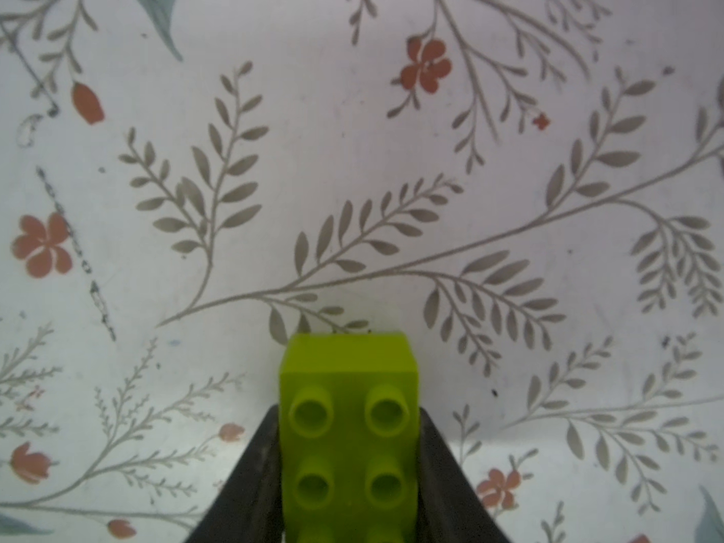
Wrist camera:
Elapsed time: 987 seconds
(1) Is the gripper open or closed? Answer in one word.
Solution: Closed
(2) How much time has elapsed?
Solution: The elapsed time is 987 seconds.
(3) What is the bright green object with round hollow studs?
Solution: It is a toy building brick.
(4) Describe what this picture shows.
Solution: A gripper at the bottom of the view holds a studded toy brick over a pale surface patterned with leafy sprigs and small reddish flowers.
